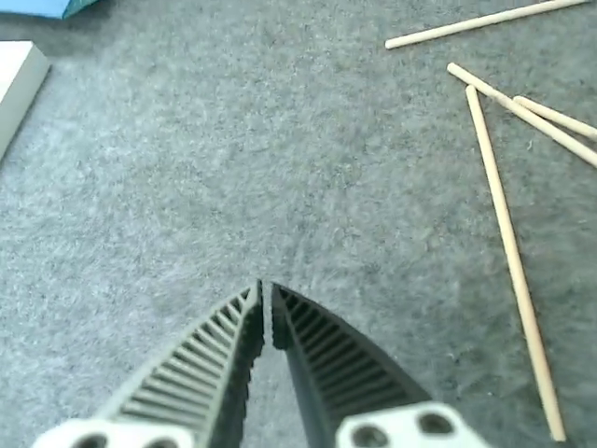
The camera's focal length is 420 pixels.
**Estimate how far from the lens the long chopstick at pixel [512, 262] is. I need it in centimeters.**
The long chopstick at pixel [512, 262] sits about 21 cm away.

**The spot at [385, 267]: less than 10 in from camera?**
yep

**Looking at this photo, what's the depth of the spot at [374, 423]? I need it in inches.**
The camera is 3 in from the spot at [374, 423].

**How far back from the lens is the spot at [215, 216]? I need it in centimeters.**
Estimated at 25 cm.

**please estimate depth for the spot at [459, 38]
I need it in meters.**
Roughly 0.28 m from the viewpoint.

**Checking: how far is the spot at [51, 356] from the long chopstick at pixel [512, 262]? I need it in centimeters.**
About 25 cm apart.

